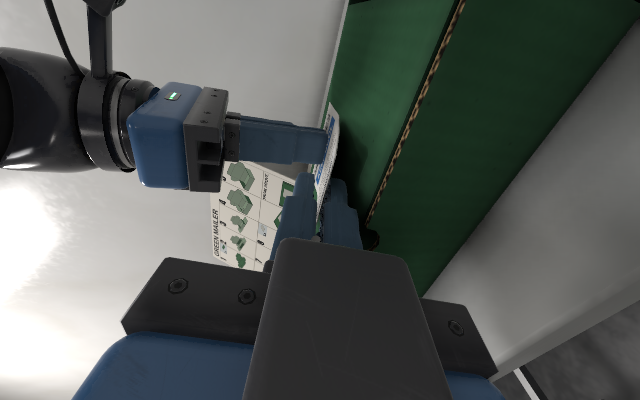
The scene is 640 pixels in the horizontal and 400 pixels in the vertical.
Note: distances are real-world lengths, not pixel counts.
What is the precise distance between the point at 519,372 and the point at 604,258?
0.904m

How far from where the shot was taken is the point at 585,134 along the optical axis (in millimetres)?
94

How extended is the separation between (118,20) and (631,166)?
0.728 metres

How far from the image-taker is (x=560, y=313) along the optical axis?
0.315 feet

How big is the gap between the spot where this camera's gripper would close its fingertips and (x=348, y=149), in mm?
36

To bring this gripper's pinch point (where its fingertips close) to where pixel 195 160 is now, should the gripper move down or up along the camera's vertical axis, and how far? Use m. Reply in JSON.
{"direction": "up", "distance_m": 0.021}

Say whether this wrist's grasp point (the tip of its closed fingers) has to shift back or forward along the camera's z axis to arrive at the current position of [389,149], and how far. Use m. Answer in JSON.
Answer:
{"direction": "back", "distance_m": 0.048}

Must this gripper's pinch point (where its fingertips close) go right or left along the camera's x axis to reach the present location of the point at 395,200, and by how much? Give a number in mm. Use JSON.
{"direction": "right", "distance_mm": 36}

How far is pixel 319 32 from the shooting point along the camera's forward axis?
529 mm

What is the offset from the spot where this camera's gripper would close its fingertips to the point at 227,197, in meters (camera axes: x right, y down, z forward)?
(-0.249, -0.003, 0.495)

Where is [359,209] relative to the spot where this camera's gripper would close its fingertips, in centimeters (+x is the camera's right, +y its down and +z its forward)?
(2.3, 1.0, -2.3)

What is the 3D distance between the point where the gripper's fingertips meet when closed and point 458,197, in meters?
0.080

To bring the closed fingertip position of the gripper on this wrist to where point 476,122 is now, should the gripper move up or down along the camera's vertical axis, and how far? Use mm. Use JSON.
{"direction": "up", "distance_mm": 26}

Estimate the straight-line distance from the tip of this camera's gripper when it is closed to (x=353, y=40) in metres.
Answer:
0.112

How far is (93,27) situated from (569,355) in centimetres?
126.0

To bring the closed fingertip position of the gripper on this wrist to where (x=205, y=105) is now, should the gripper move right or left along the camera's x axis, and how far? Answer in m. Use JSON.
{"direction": "left", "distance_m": 0.081}

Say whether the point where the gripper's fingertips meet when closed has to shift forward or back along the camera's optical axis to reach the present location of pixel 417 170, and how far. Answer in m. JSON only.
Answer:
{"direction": "back", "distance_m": 0.056}

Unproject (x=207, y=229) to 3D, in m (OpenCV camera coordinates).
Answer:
(-0.388, 0.102, 0.833)

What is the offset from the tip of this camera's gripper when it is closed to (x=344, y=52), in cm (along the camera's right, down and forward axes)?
(2.0, -11.1, 3.0)

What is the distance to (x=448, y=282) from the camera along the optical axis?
0.153 meters
